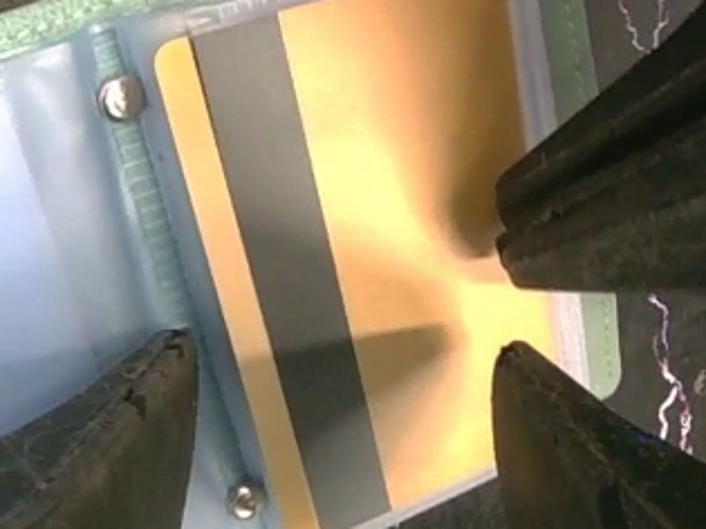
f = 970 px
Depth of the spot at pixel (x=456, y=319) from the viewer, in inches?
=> 6 inches
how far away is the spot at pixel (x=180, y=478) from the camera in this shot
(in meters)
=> 0.13 meters
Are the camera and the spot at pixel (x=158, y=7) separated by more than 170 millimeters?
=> No
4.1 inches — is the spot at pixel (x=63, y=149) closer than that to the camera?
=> No
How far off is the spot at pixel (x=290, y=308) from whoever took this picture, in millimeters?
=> 147 millimeters
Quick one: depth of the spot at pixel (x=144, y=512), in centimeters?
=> 11 centimeters
